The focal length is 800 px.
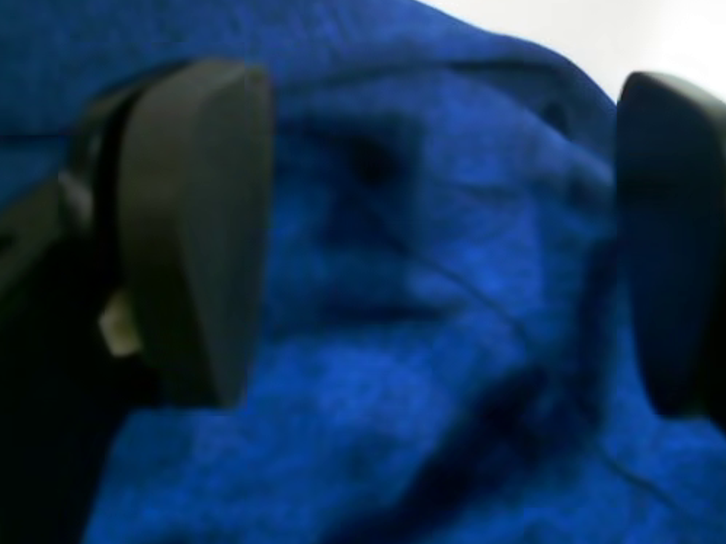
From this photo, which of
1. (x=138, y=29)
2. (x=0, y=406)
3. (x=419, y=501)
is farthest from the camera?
(x=419, y=501)

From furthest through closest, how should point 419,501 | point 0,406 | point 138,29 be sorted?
point 419,501
point 138,29
point 0,406

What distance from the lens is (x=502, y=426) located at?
0.149 metres

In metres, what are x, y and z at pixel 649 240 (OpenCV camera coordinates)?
(0.036, -0.004, 0.098)

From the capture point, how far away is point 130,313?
3.47 inches

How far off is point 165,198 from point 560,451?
0.092 m

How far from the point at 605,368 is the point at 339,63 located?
6.7 cm

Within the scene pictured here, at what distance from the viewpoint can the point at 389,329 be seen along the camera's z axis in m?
0.147

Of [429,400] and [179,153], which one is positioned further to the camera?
[429,400]

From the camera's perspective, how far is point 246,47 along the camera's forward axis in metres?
0.118

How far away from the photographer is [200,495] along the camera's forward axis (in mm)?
156

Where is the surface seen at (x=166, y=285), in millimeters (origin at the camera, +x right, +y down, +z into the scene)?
(-20, 1, 83)

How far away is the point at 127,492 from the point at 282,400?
0.033 m

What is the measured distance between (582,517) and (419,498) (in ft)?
0.100

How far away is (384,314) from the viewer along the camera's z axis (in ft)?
0.480

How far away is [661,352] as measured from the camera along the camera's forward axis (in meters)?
0.094

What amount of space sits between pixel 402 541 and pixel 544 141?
0.081 metres

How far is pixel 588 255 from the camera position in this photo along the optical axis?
0.129 metres

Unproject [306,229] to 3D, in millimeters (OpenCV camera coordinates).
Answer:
(-10, -8, 142)

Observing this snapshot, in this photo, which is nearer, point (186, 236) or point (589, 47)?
point (186, 236)

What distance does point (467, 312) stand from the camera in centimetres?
14.2

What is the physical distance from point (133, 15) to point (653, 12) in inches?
3.56

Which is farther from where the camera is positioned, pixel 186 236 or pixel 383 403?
pixel 383 403
